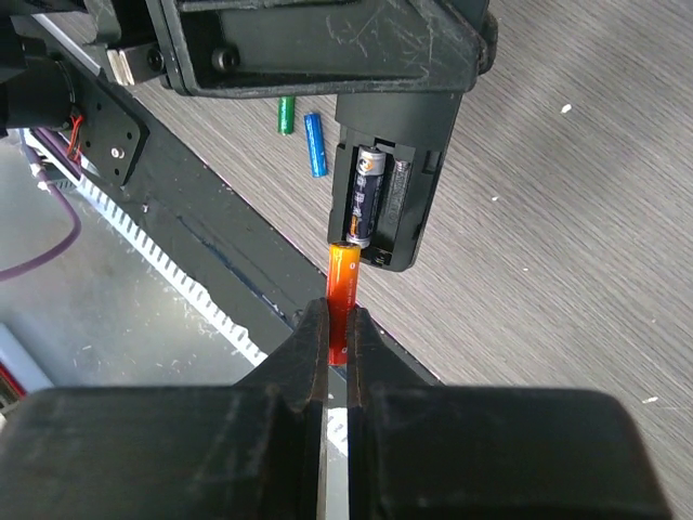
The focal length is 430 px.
more remote of the surface at (435, 144) and the remote @ (392, 199): The remote @ (392, 199).
deeper of the surface at (273, 129) and the orange battery @ (343, 284): The surface at (273, 129).
the surface at (291, 150) distance from viewpoint: 12in.
the surface at (42, 76) depth from viewpoint: 14in.
3D distance between the surface at (640, 384) and the orange battery @ (343, 284): 9in.
est. distance the surface at (435, 144) to the remote @ (392, 199): 1in.
estimated 3D distance, the surface at (291, 150) to the surface at (42, 76): 9in.
